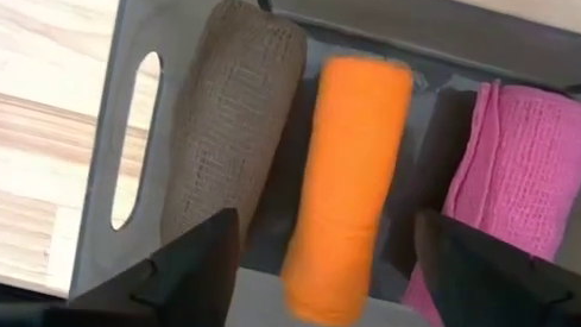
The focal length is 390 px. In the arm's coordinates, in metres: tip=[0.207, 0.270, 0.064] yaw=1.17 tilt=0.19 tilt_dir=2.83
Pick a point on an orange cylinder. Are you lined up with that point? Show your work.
Orange cylinder: at (349, 180)
Spot straight below the gripper: (331, 219)
Error right in the picture: about 0.005 m
Error up in the picture: about 0.012 m
Picture right, in the arm's axes = (cos(yaw), sin(yaw)) = (cos(1.17), sin(1.17)) = (0.390, 0.921)
Picture up, in the arm's axes = (-sin(yaw), cos(yaw)) = (-0.921, 0.390)
Move = error right * picture right + error up * picture up = 0.005 * (0.390, 0.921) + 0.012 * (-0.921, 0.390) = (-0.009, 0.009) m
New position = tip + move = (0.207, 0.270) + (-0.009, 0.009) = (0.198, 0.279) m
Length of the move = sqrt((-0.009)^2 + 0.009^2) = 0.013 m
Lined up (within 0.02 m)? 0.013 < 0.02, so yes
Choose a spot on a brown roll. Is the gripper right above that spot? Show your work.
Brown roll: at (233, 114)
Spot straight below the gripper: (331, 219)
Error right in the picture: about -0.033 m
Error up in the picture: about 0.029 m
Picture right, in the arm's axes = (cos(yaw), sin(yaw)) = (cos(1.17), sin(1.17)) = (0.390, 0.921)
Picture up, in the arm's axes = (-sin(yaw), cos(yaw)) = (-0.921, 0.390)
Move = error right * picture right + error up * picture up = -0.033 * (0.390, 0.921) + 0.029 * (-0.921, 0.390) = (-0.040, -0.019) m
New position = tip + move = (0.207, 0.270) + (-0.040, -0.019) = (0.167, 0.251) m
Length of the move = sqrt((-0.040)^2 + (-0.019)^2) = 0.044 m
Lined up (within 0.02 m)? 0.044 >= 0.02, so no
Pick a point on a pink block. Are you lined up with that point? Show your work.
Pink block: at (523, 175)
Spot straight below the gripper: (331, 219)
Error right in the picture: about 0.070 m
Error up in the picture: about 0.008 m
Picture right, in the arm's axes = (cos(yaw), sin(yaw)) = (cos(1.17), sin(1.17)) = (0.390, 0.921)
Picture up, in the arm's axes = (-sin(yaw), cos(yaw)) = (-0.921, 0.390)
Move = error right * picture right + error up * picture up = 0.070 * (0.390, 0.921) + 0.008 * (-0.921, 0.390) = (0.020, 0.068) m
New position = tip + move = (0.207, 0.270) + (0.020, 0.068) = (0.227, 0.338) m
Length of the move = sqrt(0.020^2 + 0.068^2) = 0.071 m
Lined up (within 0.02 m)? 0.071 >= 0.02, so no
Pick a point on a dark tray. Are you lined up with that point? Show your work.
Dark tray: at (155, 19)
Spot straight below the gripper: (331, 219)
Error right in the picture: about -0.076 m
Error up in the picture: about 0.069 m
Picture right, in the arm's axes = (cos(yaw), sin(yaw)) = (cos(1.17), sin(1.17)) = (0.390, 0.921)
Picture up, in the arm's axes = (-sin(yaw), cos(yaw)) = (-0.921, 0.390)
Move = error right * picture right + error up * picture up = -0.076 * (0.390, 0.921) + 0.069 * (-0.921, 0.390) = (-0.093, -0.043) m
New position = tip + move = (0.207, 0.270) + (-0.093, -0.043) = (0.114, 0.227) m
Length of the move = sqrt((-0.093)^2 + (-0.043)^2) = 0.102 m
Lined up (within 0.02 m)? 0.102 >= 0.02, so no
